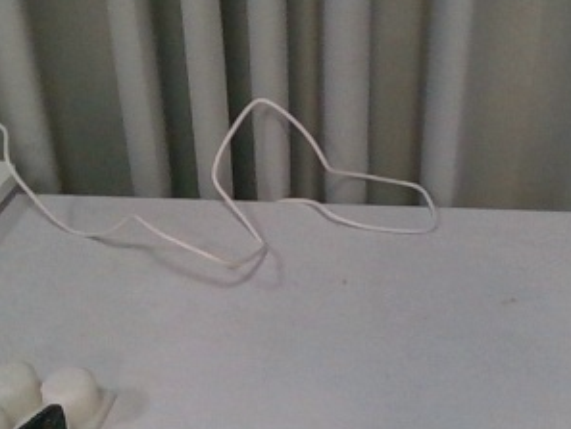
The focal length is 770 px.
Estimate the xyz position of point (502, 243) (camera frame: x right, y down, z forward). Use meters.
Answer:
(0.153, 0.020, 0.536)

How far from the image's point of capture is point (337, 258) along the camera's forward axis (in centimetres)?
51.9

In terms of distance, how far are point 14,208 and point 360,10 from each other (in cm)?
30.1

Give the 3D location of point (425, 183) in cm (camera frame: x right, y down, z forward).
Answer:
(11.0, -2.4, 59.9)

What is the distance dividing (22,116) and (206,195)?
16.2cm

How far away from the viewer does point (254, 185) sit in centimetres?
61.6

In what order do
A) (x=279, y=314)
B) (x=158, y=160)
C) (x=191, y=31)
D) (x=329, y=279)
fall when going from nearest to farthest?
(x=279, y=314), (x=329, y=279), (x=191, y=31), (x=158, y=160)

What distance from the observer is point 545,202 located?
62.5cm

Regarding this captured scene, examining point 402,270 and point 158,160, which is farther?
point 158,160

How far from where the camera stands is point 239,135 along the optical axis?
1.979ft

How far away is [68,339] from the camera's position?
0.447 meters

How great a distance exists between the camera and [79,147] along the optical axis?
26.02 inches

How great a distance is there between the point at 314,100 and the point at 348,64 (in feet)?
0.150

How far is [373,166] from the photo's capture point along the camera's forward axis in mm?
609

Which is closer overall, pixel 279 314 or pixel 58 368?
pixel 58 368

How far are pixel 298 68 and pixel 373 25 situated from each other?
6.3 cm

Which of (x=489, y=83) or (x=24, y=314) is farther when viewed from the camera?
(x=489, y=83)

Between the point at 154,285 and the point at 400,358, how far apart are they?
169 millimetres

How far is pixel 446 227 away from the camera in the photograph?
0.558 metres

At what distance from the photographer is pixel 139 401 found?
397 mm

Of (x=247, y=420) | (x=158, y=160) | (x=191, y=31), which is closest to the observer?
(x=247, y=420)

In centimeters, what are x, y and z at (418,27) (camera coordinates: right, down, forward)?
(9.9, -13.8, 57.3)

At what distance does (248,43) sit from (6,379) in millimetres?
311
